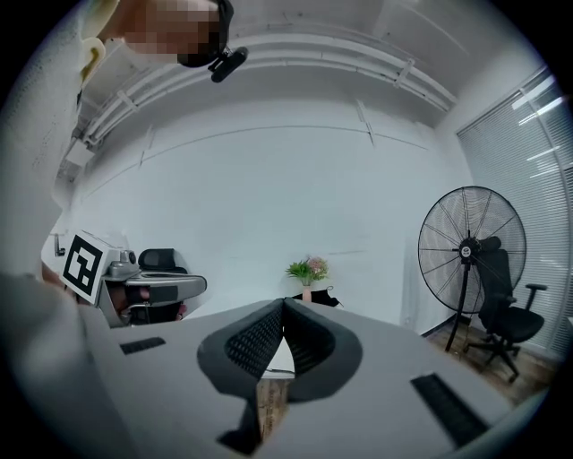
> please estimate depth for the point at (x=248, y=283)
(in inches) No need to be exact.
Approximately 35 inches.
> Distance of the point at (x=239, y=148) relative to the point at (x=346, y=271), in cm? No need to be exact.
That's roughly 126 centimetres.
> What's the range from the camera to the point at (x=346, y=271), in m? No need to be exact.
I'd say 0.90 metres.
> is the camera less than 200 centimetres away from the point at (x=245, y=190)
yep
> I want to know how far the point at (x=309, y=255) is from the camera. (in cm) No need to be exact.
Roughly 91 centimetres from the viewpoint.
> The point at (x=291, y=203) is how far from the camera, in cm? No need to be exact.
Looks like 94 centimetres.
